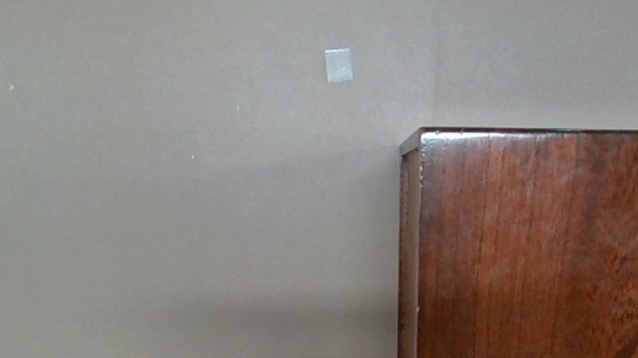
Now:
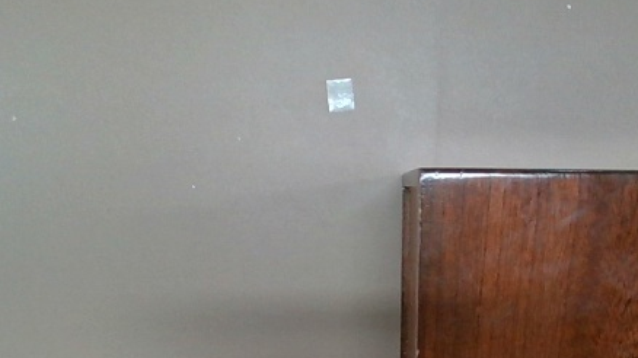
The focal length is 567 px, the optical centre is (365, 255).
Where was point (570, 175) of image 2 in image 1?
[567, 134]
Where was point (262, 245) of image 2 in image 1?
[261, 214]
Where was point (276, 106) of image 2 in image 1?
[274, 76]
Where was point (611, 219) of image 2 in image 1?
[607, 177]
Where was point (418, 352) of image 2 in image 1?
[418, 310]
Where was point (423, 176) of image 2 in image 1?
[424, 135]
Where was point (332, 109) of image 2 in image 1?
[331, 79]
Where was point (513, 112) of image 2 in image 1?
[510, 83]
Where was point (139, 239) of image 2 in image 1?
[138, 209]
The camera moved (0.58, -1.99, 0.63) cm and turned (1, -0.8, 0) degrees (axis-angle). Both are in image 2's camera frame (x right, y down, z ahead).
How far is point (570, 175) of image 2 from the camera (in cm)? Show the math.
Match in image 1: (567, 134)
Lens distortion: small
Corrected for the turn = (567, 134) rotated by (-1, 0.8, 0) degrees = (575, 144)
Parallax in y = 144 - 175 = -31 px
Pixels from centre = 144 - 255 = -111 px
Depth = (focal length × move down - pixels from centre × move ahead) / parallax = (567 × (-1.99) - (-111) × 0.63) / (-31) = (-1128.33 - (-69.93)) / (-31) = -1058.4 / (-31) = 34.1 cm
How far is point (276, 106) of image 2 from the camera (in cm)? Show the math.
Match in image 1: (274, 76)
Lens distortion: small
Corrected for the turn = (274, 76) rotated by (-1, 0.8, 0) degrees = (283, 87)
Parallax in y = 87 - 106 = -19 px
Pixels from centre = 87 - 255 = -168 px
Depth = (focal length × move down - pixels from centre × move ahead) / parallax = (567 × (-1.99) - (-168) × 0.63) / (-19) = (-1128.33 - (-105.84)) / (-19) = -1022.49 / (-19) = 53.8 cm
